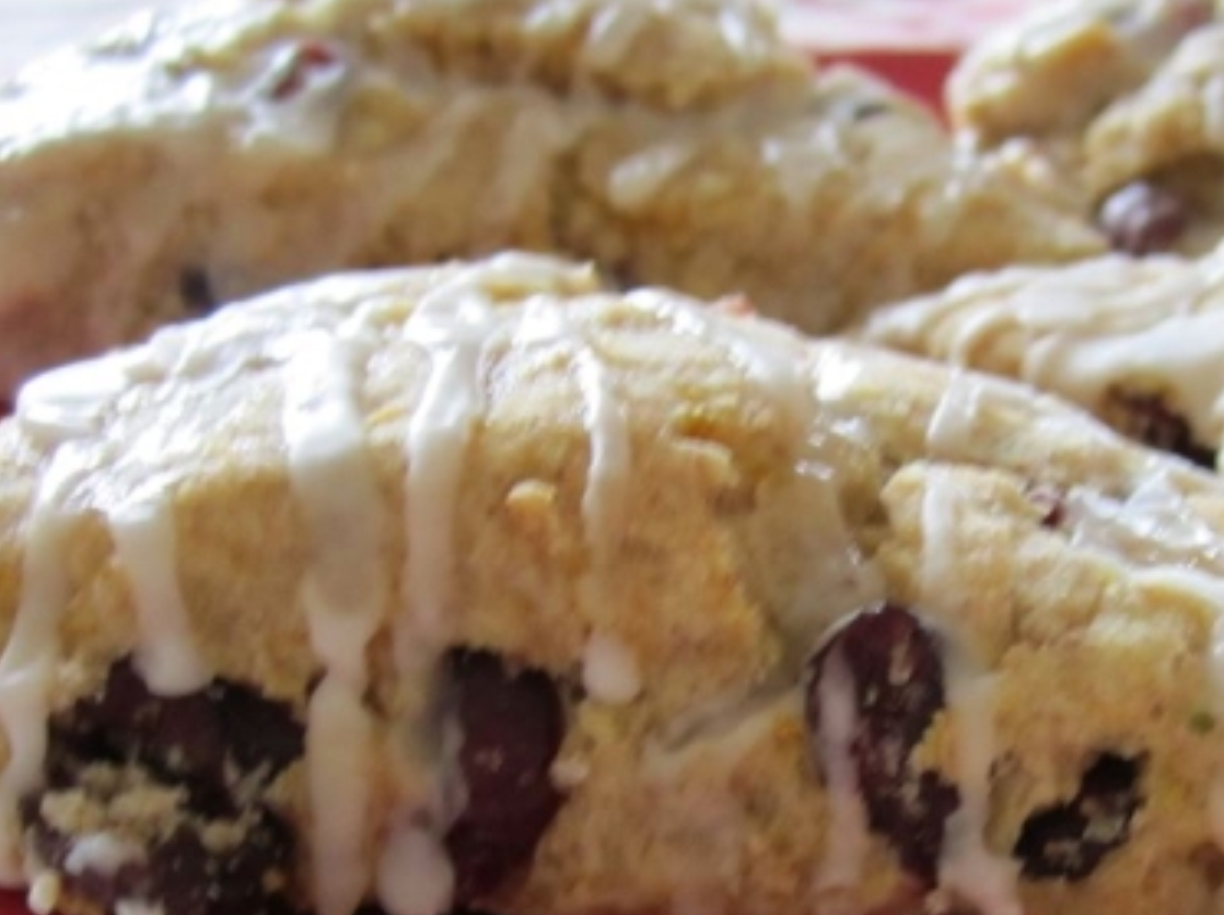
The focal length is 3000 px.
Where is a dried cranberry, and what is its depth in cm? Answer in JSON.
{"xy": [887, 726], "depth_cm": 17.8}
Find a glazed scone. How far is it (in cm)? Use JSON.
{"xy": [451, 145], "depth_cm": 24.4}
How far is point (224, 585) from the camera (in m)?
0.178
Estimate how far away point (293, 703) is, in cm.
17.9
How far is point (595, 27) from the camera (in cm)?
25.1
